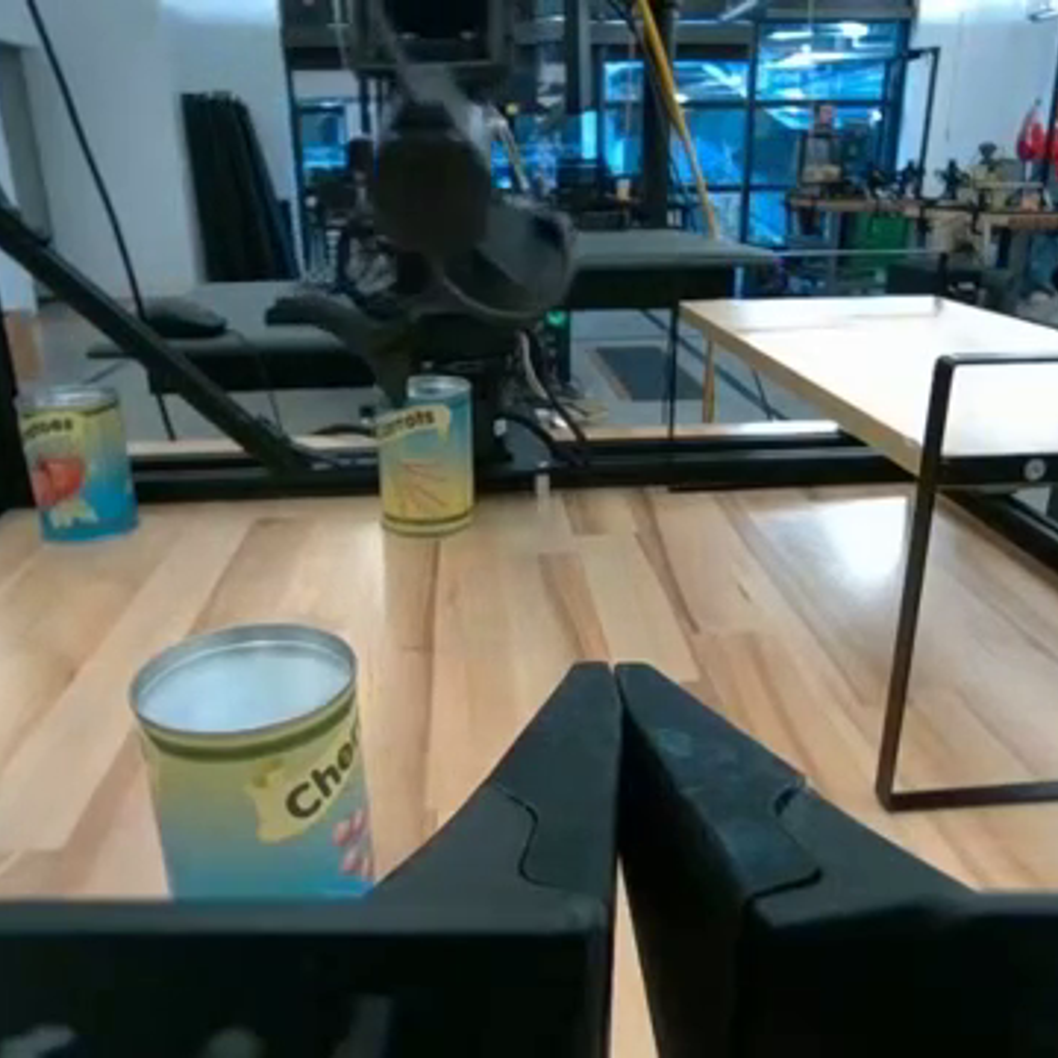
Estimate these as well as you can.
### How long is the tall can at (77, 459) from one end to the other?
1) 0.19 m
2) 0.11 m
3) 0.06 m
2

